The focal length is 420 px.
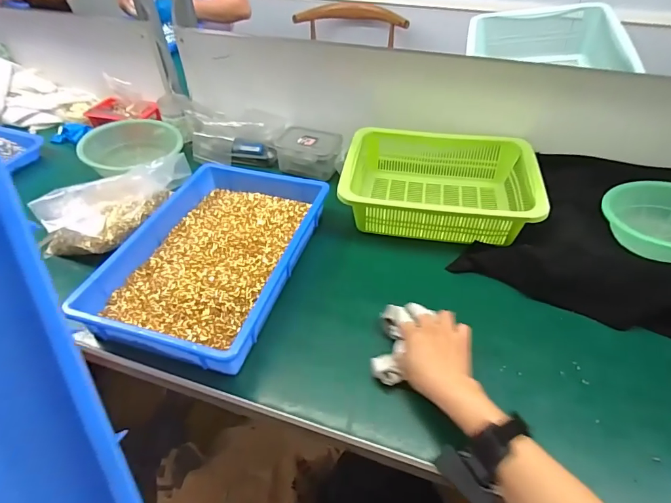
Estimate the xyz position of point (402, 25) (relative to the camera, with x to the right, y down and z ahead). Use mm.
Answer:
(310, -1042, 1920)

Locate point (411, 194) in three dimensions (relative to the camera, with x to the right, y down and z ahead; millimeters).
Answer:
(146, -110, 801)

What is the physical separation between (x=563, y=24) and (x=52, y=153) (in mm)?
1247

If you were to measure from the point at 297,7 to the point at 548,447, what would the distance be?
6.996ft

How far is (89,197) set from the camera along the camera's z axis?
0.650 m

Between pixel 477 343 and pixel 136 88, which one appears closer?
pixel 477 343

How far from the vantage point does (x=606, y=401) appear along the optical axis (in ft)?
1.622

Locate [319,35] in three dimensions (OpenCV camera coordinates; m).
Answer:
(-0.077, -1.052, 2.029)

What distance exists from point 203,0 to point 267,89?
785mm

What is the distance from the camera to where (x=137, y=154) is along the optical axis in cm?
89.7

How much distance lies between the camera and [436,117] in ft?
3.391

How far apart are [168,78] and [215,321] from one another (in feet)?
2.118

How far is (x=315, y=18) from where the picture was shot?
1.977 m

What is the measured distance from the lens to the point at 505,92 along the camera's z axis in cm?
94.8

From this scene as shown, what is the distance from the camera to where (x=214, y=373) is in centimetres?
52.2

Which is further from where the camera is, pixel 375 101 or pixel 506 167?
pixel 375 101

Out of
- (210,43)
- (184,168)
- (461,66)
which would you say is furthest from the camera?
(461,66)

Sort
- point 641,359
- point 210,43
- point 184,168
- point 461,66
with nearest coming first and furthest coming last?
point 641,359 → point 184,168 → point 210,43 → point 461,66

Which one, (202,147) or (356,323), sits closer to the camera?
(356,323)

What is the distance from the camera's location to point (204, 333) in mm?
544

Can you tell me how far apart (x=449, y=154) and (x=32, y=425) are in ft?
2.434

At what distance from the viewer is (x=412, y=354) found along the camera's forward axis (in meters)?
0.486

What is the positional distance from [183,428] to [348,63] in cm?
111.7
